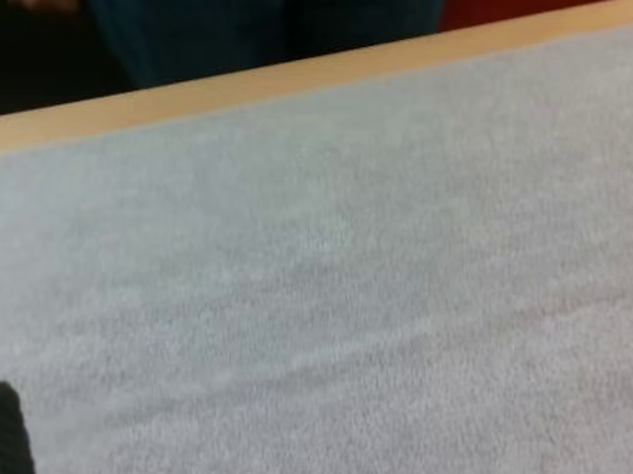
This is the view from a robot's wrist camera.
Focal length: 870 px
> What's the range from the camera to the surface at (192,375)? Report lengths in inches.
19.1
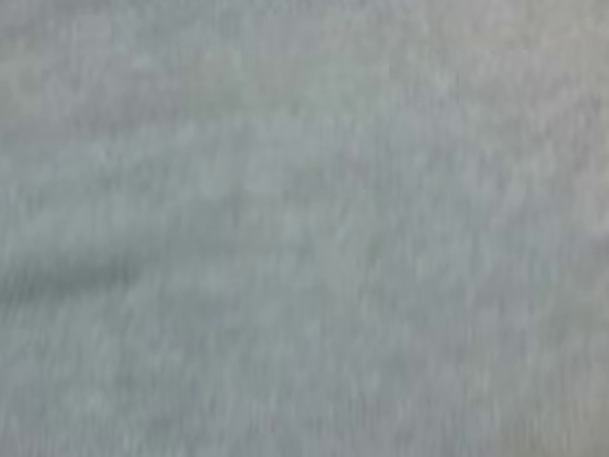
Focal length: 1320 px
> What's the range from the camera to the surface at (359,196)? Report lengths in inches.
16.5
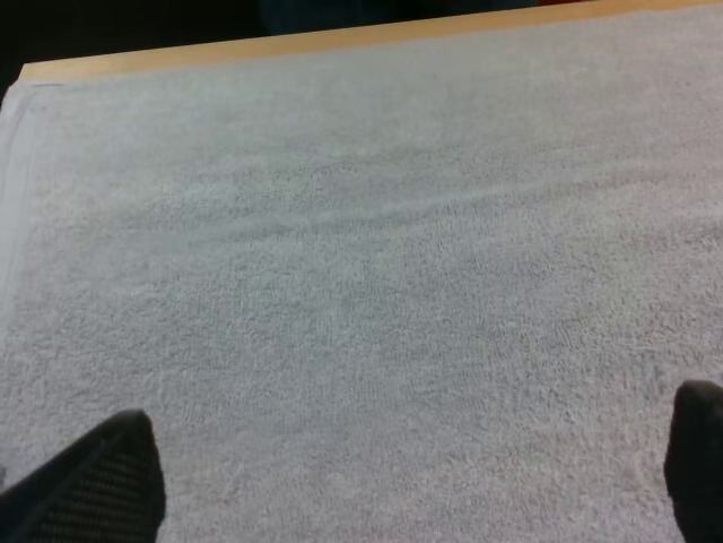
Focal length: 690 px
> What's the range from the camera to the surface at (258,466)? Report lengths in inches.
13.1
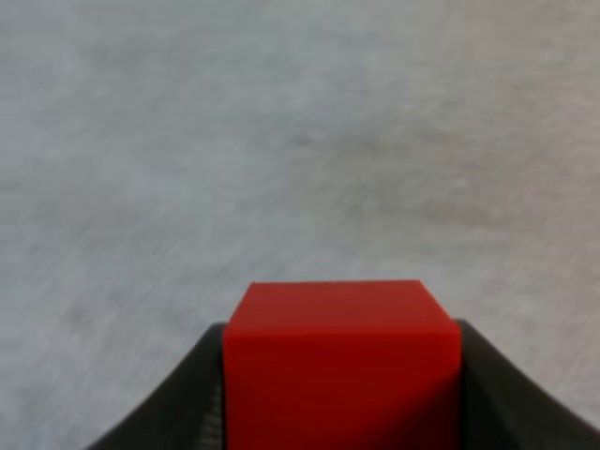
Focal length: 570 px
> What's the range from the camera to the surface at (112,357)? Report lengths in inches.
13.1
